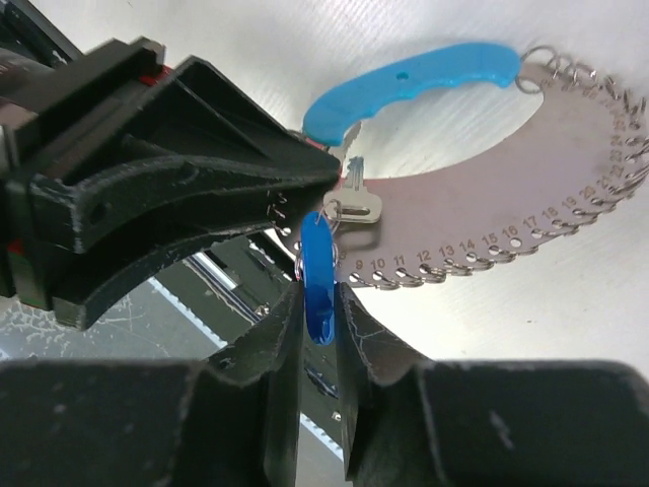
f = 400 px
Operator: How long is the blue key tag @ column 316, row 248 (cm)? Digits only.
Robot: 4.8
Operator: I'm curious how wide the blue key tag @ column 316, row 248 is. I need it in cm. Digits only.
Robot: 1.1
Operator: Tell me which of the blue handle @ column 456, row 65 and the blue key tag @ column 316, row 248 sits nearer to the lens.
Robot: blue key tag
